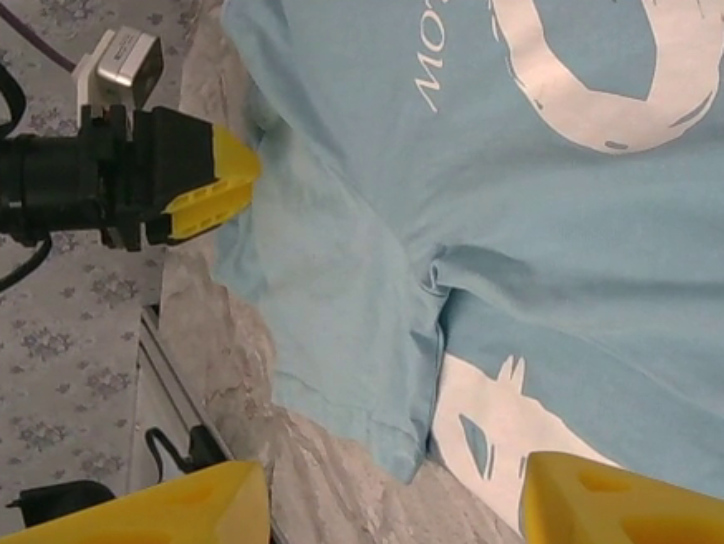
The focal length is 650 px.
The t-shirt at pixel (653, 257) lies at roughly 8 in from the camera.
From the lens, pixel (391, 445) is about 13 in away.
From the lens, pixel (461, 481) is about 11 in away.
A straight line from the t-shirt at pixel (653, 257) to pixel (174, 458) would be 20 in long.
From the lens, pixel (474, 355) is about 11 in away.
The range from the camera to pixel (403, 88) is 11 in.
